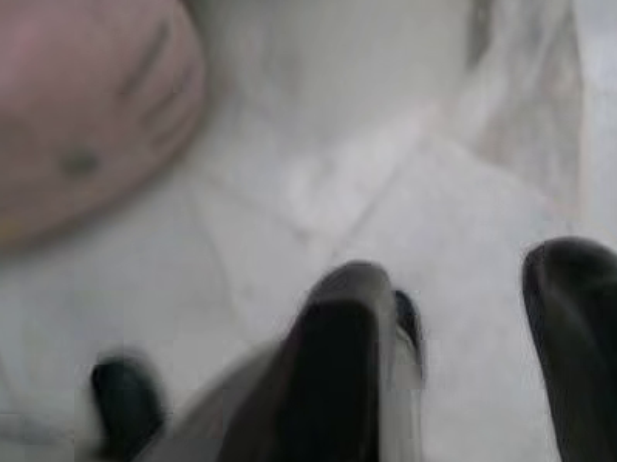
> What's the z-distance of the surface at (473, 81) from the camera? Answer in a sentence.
From the look of it, the surface at (473, 81) is 0.631 m from the camera.
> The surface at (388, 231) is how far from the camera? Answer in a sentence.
The range from the camera to the surface at (388, 231) is 0.641 m.
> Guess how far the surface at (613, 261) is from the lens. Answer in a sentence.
The surface at (613, 261) lies at roughly 0.082 m from the camera.
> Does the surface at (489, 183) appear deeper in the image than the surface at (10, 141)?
yes
